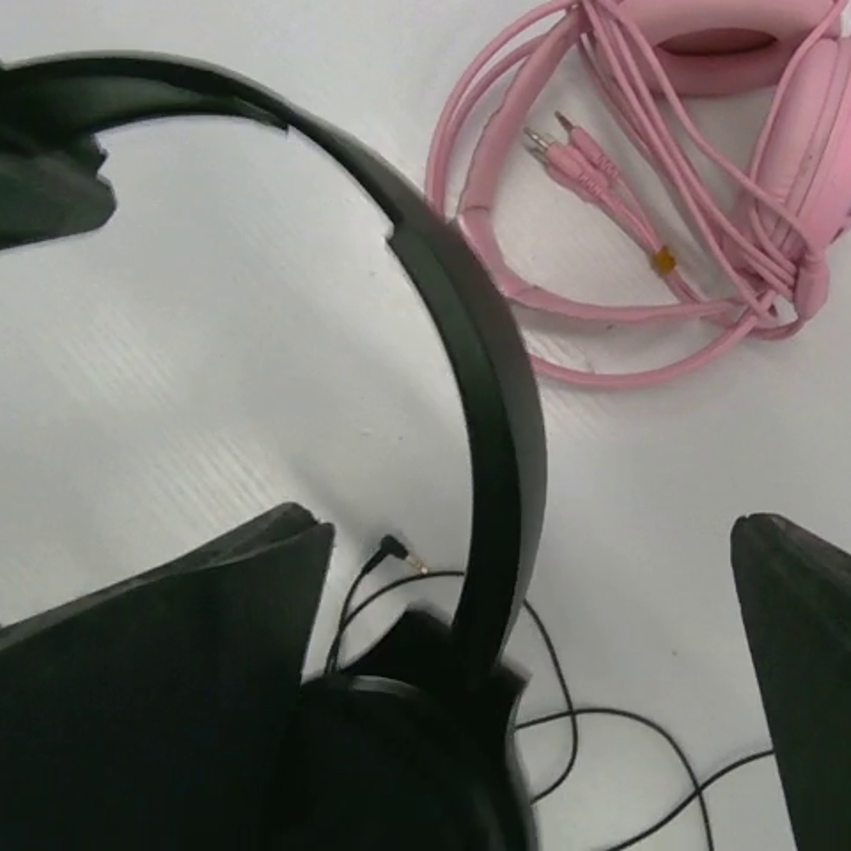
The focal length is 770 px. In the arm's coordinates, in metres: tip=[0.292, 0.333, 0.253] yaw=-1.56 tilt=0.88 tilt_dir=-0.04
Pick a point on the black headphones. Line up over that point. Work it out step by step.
Black headphones: at (396, 779)
Spot straight below the gripper: (502, 461)
Error right in the picture: about -0.021 m
Error up in the picture: about -0.037 m
Picture right, in the arm's axes = (cos(yaw), sin(yaw)) = (cos(-1.56), sin(-1.56)) = (0.011, -1.000)
Picture up, in the arm's axes = (-sin(yaw), cos(yaw)) = (1.000, 0.011)
Move = error right * picture right + error up * picture up = -0.021 * (0.011, -1.000) + (-0.037) * (1.000, 0.011) = (-0.037, 0.021) m
Goal = tip + move = (0.292, 0.333) + (-0.037, 0.021) = (0.255, 0.354) m
Length of the move = sqrt((-0.037)^2 + 0.021^2) = 0.043 m
Lined up to begin with (within 0.02 m)? 0.043 >= 0.02, so no
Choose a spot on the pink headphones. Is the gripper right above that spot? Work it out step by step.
Pink headphones: at (839, 137)
Spot straight below the gripper: (502, 461)
Error right in the picture: about 0.127 m
Error up in the picture: about 0.130 m
Picture right, in the arm's axes = (cos(yaw), sin(yaw)) = (cos(-1.56), sin(-1.56)) = (0.011, -1.000)
Picture up, in the arm's axes = (-sin(yaw), cos(yaw)) = (1.000, 0.011)
Move = error right * picture right + error up * picture up = 0.127 * (0.011, -1.000) + 0.130 * (1.000, 0.011) = (0.131, -0.126) m
Goal = tip + move = (0.292, 0.333) + (0.131, -0.126) = (0.423, 0.207) m
Length of the move = sqrt(0.131^2 + (-0.126)^2) = 0.182 m
Lined up (within 0.02 m)? 0.182 >= 0.02, so no
